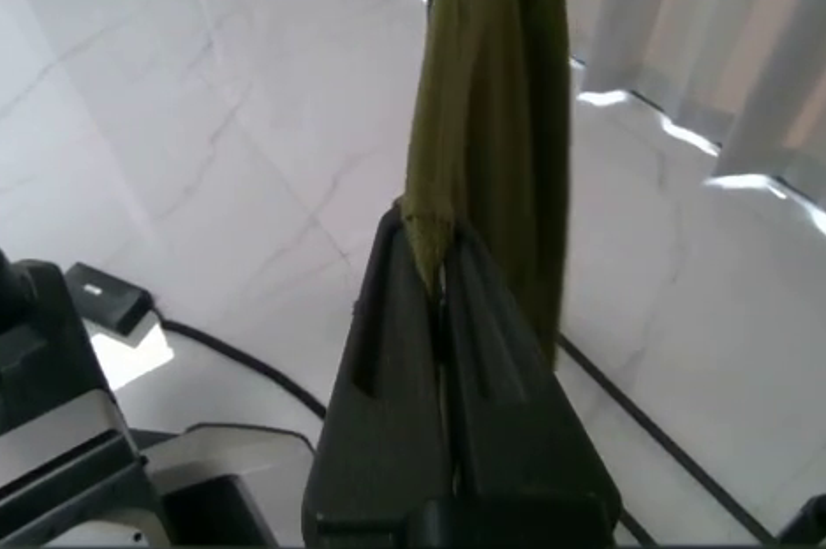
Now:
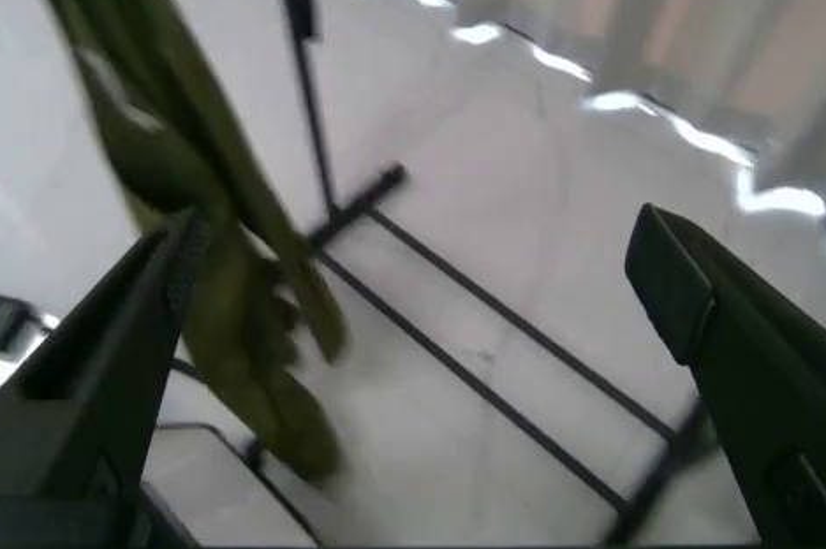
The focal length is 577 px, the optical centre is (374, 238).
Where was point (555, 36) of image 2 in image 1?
[686, 108]
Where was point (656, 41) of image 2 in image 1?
[797, 125]
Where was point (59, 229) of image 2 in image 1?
[186, 232]
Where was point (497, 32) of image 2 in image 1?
[624, 98]
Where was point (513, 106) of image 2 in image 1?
[632, 173]
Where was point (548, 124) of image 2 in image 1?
[668, 195]
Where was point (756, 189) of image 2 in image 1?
out of view
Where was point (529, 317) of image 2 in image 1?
[625, 389]
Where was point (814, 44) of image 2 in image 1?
out of view
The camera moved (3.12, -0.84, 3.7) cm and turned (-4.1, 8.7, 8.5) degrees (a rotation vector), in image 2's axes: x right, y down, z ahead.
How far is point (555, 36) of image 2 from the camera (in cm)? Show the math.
Same point in image 1: (686, 108)
Lens distortion: small
Without the rotation = (686, 108) rotated by (4.1, -8.7, -8.5) degrees = (562, 37)
Disparity in x = 562 - 555 = 7 px, too small to triangulate
Estimated depth ≈ 139.4 cm
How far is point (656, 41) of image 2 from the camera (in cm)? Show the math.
Same point in image 1: (797, 125)
Lens distortion: small
Without the rotation = (797, 125) rotated by (4.1, -8.7, -8.5) degrees = (660, 42)
Disparity in x = 660 - 656 = 4 px, too small to triangulate
Estimated depth ≈ 122.1 cm
